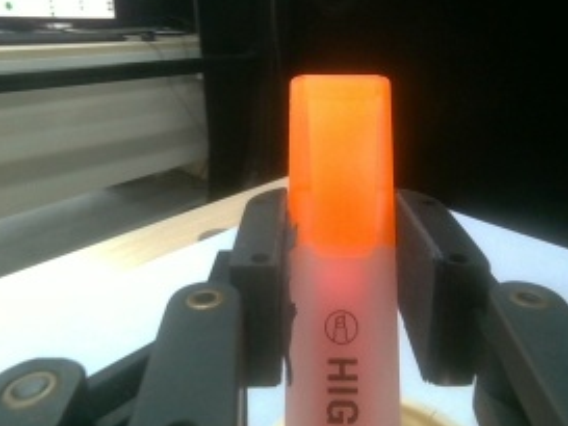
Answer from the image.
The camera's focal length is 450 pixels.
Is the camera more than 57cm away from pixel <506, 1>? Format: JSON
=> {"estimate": true}
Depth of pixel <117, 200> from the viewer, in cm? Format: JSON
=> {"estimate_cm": 206}
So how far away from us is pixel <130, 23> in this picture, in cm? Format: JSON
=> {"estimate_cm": 177}
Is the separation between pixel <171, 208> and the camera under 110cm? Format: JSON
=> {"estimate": false}
